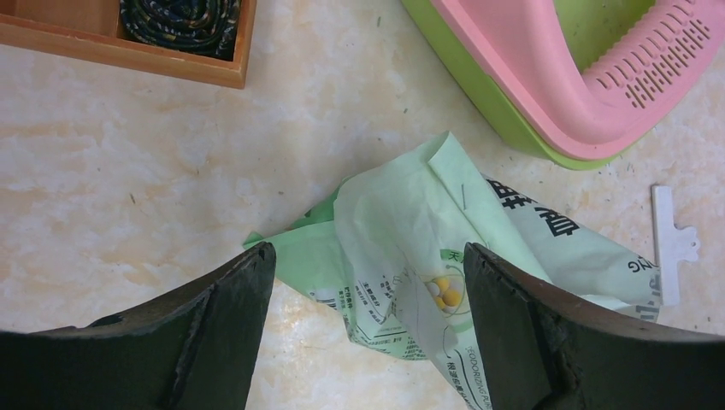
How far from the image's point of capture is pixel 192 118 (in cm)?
31.9

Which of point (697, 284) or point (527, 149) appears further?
point (697, 284)

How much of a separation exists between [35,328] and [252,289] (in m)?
0.291

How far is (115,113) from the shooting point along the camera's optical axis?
0.304 metres

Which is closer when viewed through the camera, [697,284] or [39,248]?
[39,248]

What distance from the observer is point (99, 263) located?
0.301 meters

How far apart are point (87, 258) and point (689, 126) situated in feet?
2.230

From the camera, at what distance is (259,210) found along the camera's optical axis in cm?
33.4

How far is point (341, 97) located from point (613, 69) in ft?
0.796

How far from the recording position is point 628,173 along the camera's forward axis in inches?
17.46

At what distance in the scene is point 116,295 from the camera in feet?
0.998

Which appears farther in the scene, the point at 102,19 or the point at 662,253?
the point at 662,253

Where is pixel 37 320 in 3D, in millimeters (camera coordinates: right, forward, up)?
(-263, 290, -92)

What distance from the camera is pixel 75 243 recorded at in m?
0.297

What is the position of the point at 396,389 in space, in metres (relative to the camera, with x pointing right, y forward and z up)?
(0.028, 0.369, -0.186)

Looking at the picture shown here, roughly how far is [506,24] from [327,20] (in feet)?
0.547

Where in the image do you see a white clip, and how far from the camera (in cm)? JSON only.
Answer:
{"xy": [671, 243], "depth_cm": 44.9}

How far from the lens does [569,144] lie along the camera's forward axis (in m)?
0.309
